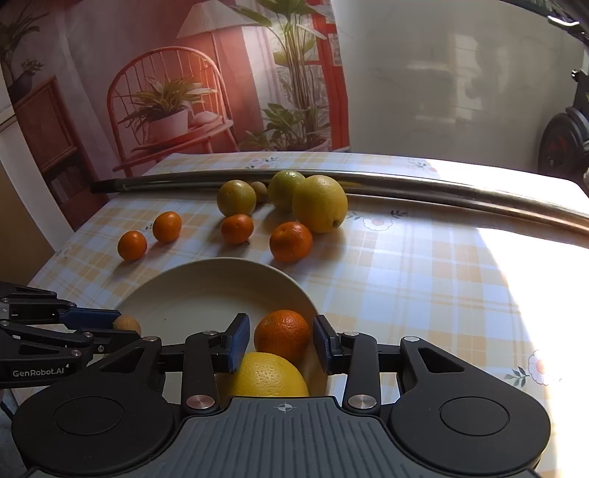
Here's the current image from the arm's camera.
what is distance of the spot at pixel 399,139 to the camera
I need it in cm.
119.1cm or so.

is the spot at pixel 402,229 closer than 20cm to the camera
No

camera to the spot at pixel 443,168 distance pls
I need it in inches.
Around 13.6in.

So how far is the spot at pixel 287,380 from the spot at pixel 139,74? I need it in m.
Estimated: 0.963m.

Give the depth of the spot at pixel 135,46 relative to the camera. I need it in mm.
The depth is 587mm.

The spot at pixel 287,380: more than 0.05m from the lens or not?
Yes

